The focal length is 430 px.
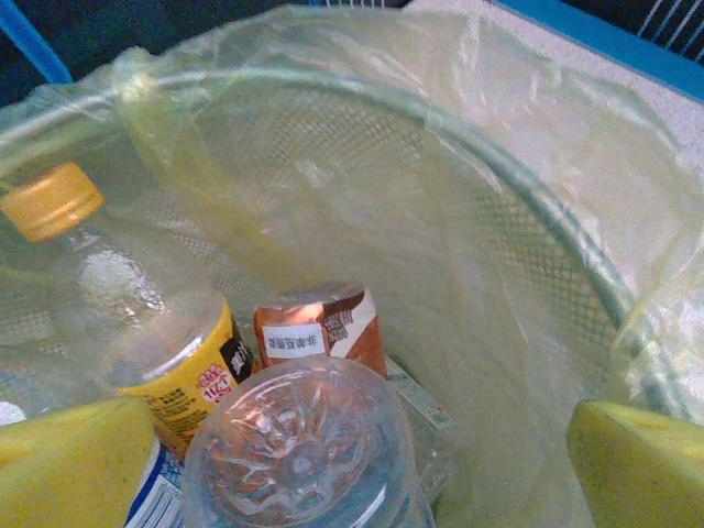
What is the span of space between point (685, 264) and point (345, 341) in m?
0.12

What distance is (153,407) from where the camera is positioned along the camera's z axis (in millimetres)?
183

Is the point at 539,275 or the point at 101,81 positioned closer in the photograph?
the point at 539,275

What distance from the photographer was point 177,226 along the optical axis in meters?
0.22

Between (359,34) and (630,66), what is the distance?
0.52 m

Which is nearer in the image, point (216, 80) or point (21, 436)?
point (21, 436)

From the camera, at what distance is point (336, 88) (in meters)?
0.15

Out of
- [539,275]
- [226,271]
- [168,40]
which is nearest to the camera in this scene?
[539,275]

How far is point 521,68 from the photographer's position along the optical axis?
11.4cm

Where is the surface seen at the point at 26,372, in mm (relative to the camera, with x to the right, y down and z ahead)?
(-153, 51, 200)

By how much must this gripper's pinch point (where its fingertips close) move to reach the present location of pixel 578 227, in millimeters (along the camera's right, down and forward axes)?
(62, -44, 26)

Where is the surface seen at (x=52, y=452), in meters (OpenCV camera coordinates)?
(-0.046, 0.029, 0.066)

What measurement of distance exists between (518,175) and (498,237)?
0.03 m

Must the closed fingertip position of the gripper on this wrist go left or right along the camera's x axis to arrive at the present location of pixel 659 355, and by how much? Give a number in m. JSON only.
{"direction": "right", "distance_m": 0.073}

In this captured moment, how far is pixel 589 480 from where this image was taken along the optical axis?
8.6 cm

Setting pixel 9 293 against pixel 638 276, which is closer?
pixel 638 276

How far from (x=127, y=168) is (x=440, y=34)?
13.3 cm

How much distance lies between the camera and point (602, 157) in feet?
0.36

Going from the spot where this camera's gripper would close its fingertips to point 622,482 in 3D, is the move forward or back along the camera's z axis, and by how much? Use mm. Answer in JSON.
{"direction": "back", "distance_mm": 17}

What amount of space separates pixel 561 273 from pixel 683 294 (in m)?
0.03

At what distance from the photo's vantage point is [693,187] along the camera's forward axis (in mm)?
97

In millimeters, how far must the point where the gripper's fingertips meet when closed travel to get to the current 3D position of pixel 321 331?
92

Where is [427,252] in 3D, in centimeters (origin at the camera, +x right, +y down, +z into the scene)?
(3.4, -0.5, 19.3)

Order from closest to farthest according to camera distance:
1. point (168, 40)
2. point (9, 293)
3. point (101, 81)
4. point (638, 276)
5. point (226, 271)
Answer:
1. point (638, 276)
2. point (101, 81)
3. point (9, 293)
4. point (226, 271)
5. point (168, 40)

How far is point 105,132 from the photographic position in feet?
0.53

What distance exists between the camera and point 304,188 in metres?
0.20

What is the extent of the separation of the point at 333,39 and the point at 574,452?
138mm
